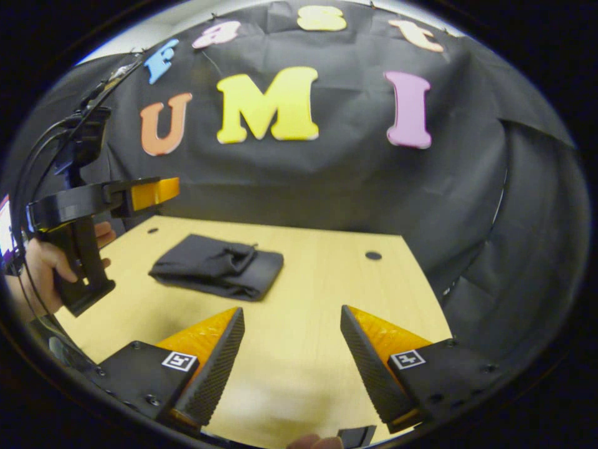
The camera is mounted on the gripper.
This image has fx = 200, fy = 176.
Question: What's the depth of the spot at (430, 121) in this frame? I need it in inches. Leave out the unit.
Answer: 15

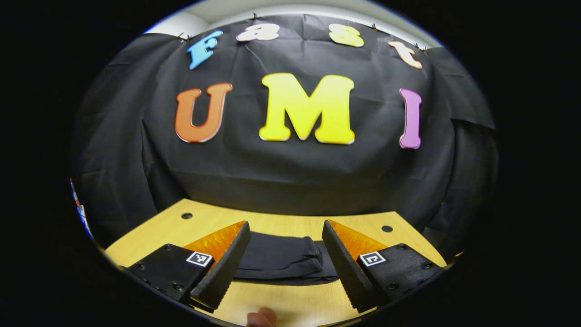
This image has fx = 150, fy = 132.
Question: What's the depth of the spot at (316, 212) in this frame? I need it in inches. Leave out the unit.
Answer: 20

